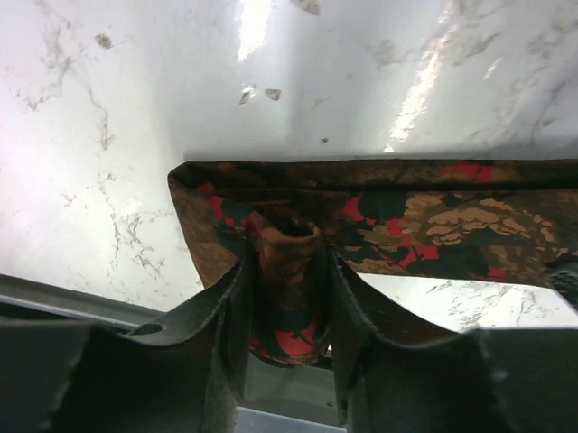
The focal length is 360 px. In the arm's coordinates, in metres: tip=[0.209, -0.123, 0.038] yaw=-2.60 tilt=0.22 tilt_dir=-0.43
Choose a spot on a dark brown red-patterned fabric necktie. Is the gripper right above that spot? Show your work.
Dark brown red-patterned fabric necktie: pixel (497, 221)
Spot straight below the gripper: (290, 261)
Error right in the picture ≈ 0.083 m
Error up in the picture ≈ 0.016 m
Picture right, in the arm's axes = (cos(yaw), sin(yaw)) = (cos(-2.60), sin(-2.60)) = (-0.857, -0.516)
Picture up, in the arm's axes = (-sin(yaw), cos(yaw)) = (0.516, -0.857)
Move = error right · picture right + error up · picture up = 0.083 · (-0.857, -0.516) + 0.016 · (0.516, -0.857) = (-0.063, -0.057) m
Goal = tip + move = (0.209, -0.123) + (-0.063, -0.057) = (0.146, -0.180) m
Distance to move = √((-0.063)² + (-0.057)²) = 0.085 m
Lined up (within 0.02 m)? 0.085 ≥ 0.02, so no
